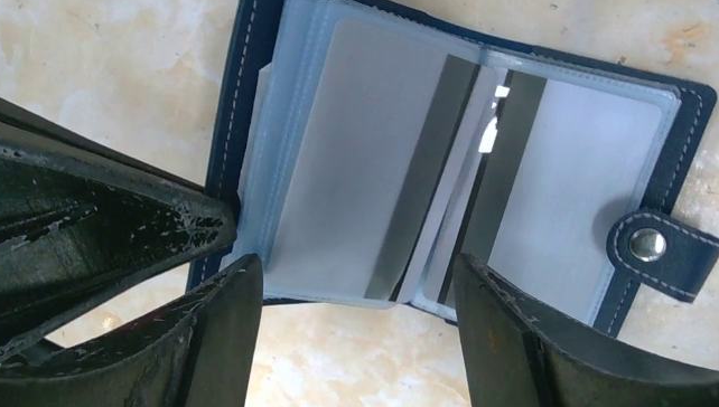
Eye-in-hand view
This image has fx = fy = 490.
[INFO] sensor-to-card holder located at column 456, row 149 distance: 15.3 centimeters.
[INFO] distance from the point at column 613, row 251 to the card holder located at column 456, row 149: 5.7 centimeters.
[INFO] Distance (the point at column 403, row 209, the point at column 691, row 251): 8.5 centimeters.
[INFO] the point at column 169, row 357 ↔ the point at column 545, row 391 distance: 5.9 centimeters.
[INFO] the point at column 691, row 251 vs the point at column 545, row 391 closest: The point at column 545, row 391.
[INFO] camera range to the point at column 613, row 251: 14.6 centimeters.
